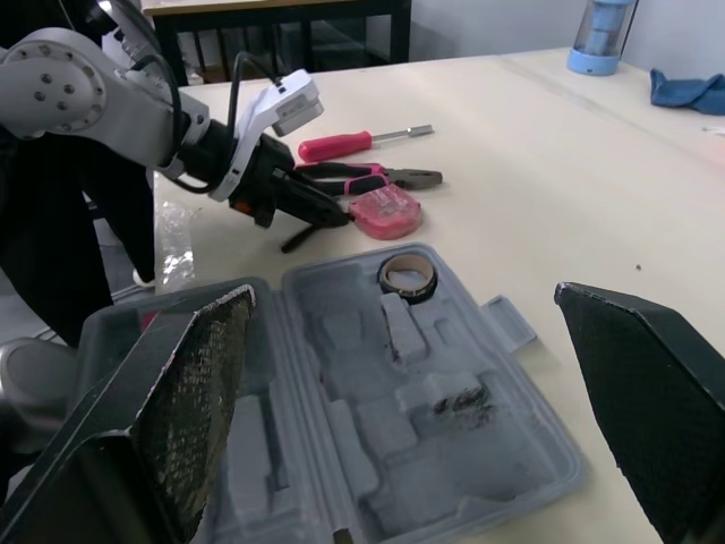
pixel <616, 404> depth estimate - 78 mm
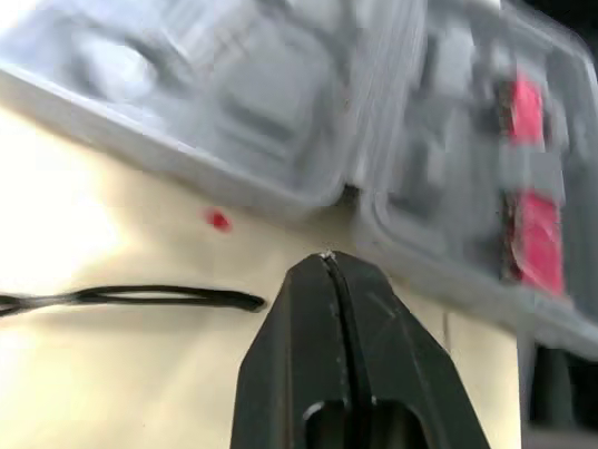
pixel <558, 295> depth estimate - 144 mm
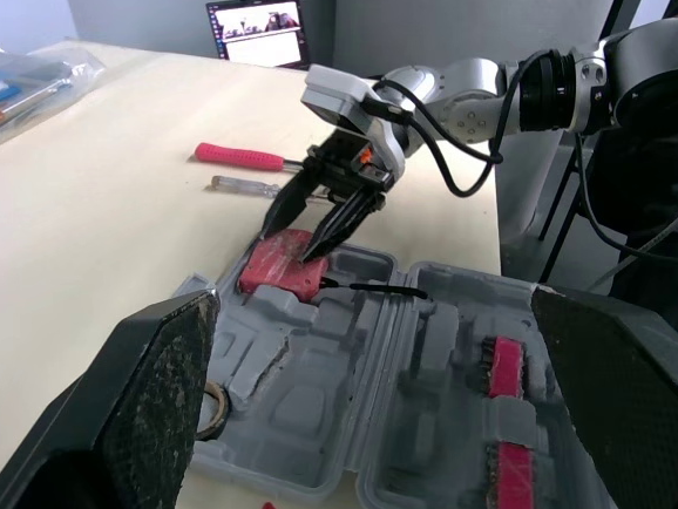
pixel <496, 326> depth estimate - 309 mm
